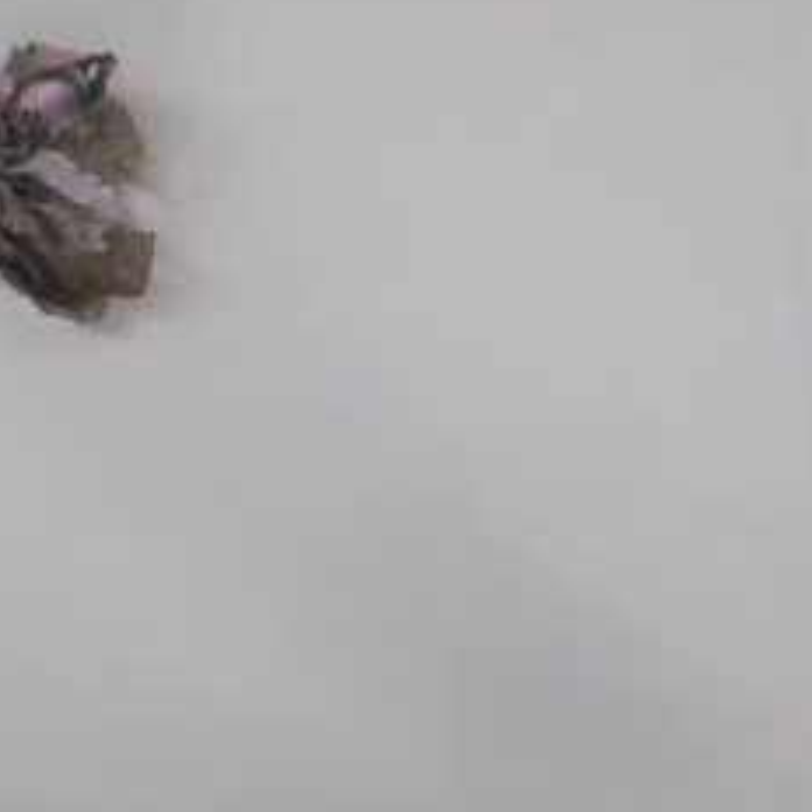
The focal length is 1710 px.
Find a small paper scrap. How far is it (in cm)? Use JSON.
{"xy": [26, 152], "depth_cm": 26.5}
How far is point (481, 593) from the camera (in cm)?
28.3
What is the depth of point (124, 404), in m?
0.288
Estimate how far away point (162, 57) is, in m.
0.285
